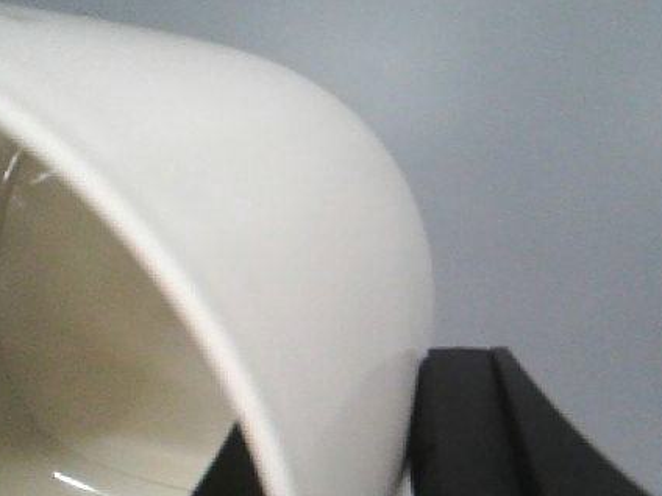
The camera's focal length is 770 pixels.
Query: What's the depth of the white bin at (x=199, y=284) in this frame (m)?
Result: 0.070 m
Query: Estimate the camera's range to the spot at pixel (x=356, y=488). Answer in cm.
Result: 8.5 cm
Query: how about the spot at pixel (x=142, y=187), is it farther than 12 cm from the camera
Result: no
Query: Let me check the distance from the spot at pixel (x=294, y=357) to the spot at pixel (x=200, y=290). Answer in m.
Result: 0.014 m
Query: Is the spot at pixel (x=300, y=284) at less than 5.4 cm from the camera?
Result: no
